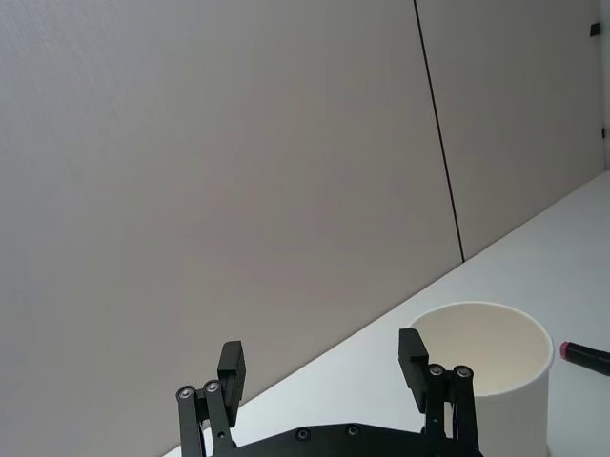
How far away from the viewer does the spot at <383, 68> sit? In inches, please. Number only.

17.4

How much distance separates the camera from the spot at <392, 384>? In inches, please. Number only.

14.8

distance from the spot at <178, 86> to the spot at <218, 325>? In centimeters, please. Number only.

22.9

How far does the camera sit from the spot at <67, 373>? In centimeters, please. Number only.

30.9

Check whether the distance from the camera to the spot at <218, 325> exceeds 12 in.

Yes.

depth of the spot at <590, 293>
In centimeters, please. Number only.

41.8

